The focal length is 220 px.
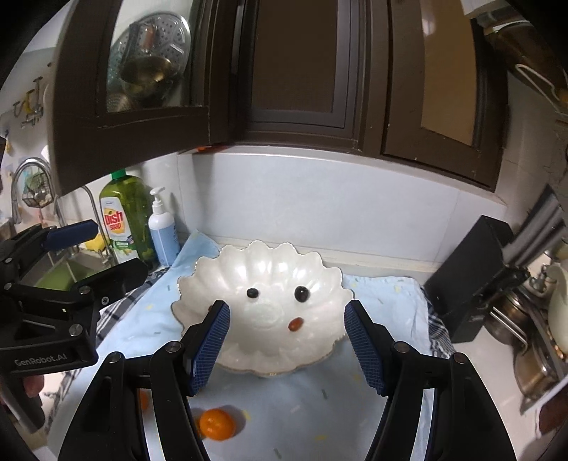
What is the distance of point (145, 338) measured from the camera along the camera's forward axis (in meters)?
0.290

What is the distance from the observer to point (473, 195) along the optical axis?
0.338 metres

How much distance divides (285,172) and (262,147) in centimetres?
8.2

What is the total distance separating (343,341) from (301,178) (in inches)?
11.57

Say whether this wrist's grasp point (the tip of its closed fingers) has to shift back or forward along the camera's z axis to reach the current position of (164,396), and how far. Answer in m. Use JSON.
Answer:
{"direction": "back", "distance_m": 0.081}

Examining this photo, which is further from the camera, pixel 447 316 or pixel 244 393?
pixel 447 316

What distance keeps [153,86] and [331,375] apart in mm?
572

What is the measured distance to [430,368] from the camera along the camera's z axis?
0.062 m

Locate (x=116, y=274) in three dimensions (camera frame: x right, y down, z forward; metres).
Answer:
(-0.095, 0.017, 0.094)

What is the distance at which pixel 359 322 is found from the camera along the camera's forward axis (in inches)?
3.73

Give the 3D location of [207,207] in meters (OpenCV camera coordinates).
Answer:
(-0.171, -0.077, 0.443)

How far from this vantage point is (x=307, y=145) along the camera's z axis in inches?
16.80

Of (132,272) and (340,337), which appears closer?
(132,272)

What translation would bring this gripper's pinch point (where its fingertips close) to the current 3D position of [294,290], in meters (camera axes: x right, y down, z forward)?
(0.013, 0.050, 0.270)

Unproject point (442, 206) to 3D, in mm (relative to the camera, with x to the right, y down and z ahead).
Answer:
(323, -79, 367)

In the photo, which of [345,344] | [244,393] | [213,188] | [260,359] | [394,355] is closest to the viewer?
[394,355]

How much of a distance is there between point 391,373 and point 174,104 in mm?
480

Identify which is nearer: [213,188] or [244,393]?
[244,393]

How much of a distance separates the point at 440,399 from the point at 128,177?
534 mm

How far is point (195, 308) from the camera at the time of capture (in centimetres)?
33.3

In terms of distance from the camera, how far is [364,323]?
0.093 meters

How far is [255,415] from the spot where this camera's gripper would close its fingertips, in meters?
0.208

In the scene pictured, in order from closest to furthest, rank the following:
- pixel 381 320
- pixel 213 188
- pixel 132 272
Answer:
pixel 132 272 → pixel 381 320 → pixel 213 188

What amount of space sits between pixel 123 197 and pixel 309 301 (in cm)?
41.6

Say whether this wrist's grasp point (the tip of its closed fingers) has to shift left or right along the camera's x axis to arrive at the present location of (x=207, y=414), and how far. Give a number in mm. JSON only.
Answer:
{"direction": "left", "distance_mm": 96}

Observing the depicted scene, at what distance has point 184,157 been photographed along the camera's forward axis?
38.9 cm

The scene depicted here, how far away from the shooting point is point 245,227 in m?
0.456
